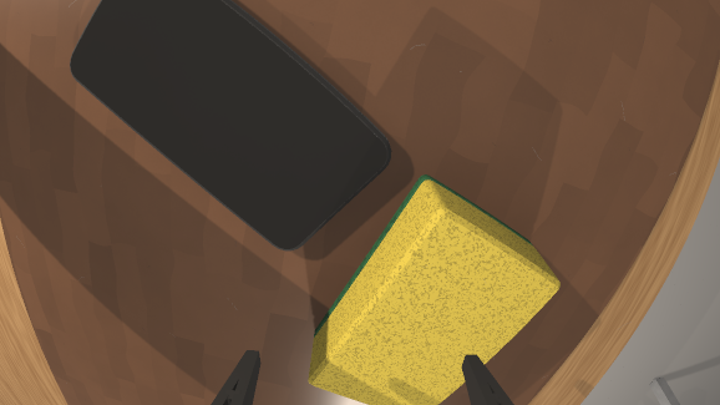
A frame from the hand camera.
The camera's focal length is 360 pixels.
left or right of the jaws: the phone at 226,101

left

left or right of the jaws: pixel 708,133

right

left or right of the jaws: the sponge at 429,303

right

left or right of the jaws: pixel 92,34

left

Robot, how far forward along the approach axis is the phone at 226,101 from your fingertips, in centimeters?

5.9

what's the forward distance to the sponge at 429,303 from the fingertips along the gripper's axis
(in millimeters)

29

